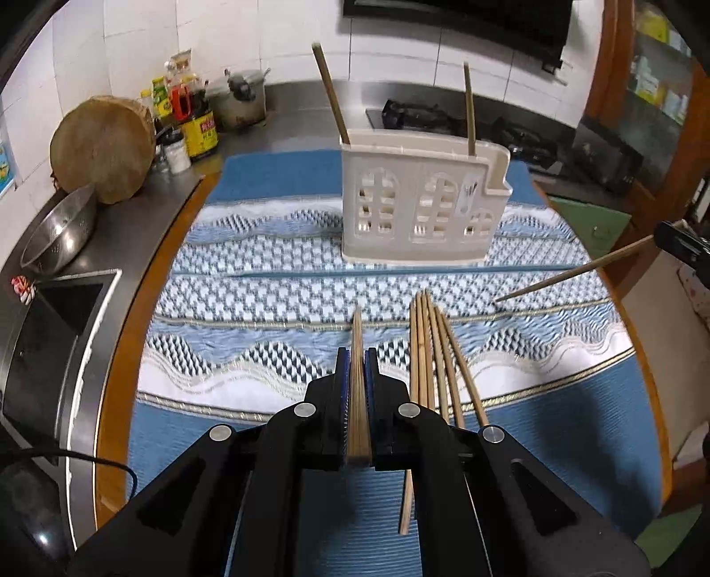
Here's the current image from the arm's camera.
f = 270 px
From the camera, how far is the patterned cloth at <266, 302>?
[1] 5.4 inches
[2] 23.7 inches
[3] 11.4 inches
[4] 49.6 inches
[3]
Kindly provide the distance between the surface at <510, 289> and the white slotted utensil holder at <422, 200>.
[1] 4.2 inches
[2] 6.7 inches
[2]
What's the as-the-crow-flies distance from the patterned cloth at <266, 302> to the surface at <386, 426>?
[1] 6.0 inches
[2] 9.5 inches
[2]
